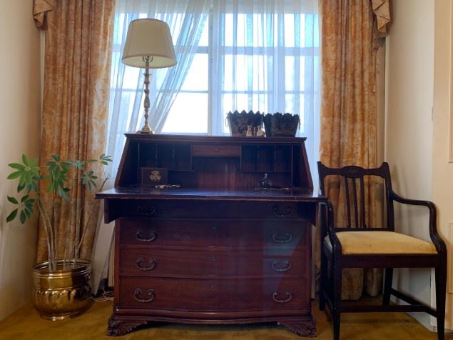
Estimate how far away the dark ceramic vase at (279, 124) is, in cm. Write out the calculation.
Opposite edges: (263, 122), (300, 122)
Actual size ~ 22.0 cm
Apparent size = 300 - 263 = 37 px
Focal length ~ 340 px
Distance = focal length * actual size / apparent size = 340 * 22.0 / 37 = 202.2 cm
